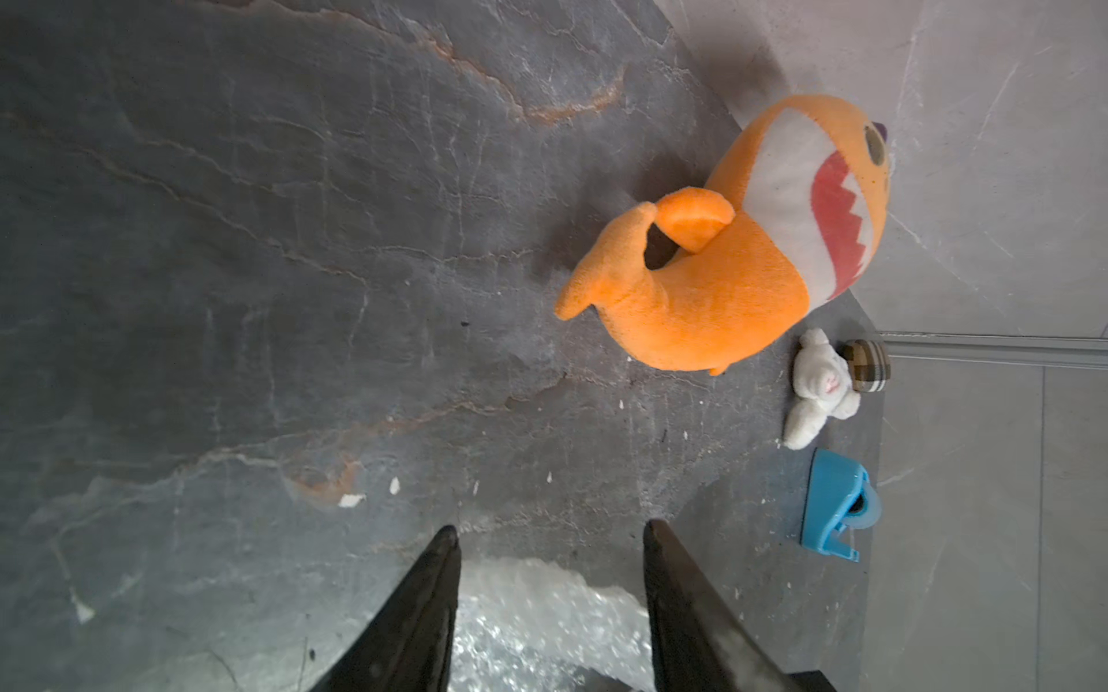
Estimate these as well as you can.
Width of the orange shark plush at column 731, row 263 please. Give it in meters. ~0.084 meters
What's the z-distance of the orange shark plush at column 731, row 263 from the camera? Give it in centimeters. ~18.7 centimeters
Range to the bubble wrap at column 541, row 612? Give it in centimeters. ~17.9 centimeters
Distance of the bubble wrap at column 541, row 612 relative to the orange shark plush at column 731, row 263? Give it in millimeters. ~178 millimeters
